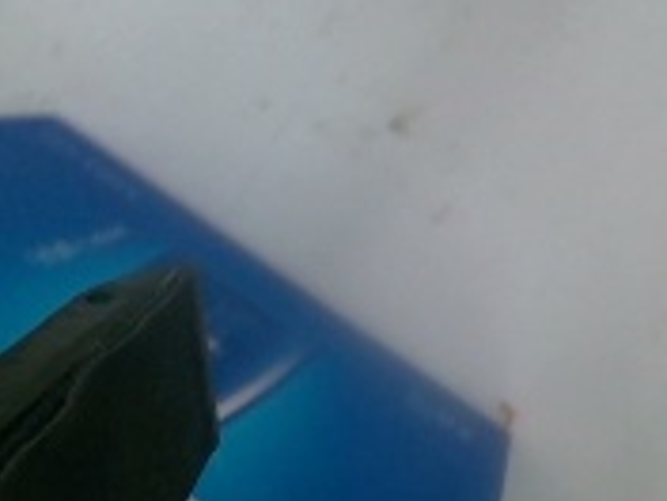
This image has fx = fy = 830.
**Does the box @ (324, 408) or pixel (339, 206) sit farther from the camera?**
pixel (339, 206)

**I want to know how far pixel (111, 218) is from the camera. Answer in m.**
0.329

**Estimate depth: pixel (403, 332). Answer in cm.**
36.7

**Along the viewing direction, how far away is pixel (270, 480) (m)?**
0.250

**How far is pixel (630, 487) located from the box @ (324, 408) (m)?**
0.156

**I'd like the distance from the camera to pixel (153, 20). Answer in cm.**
36.6

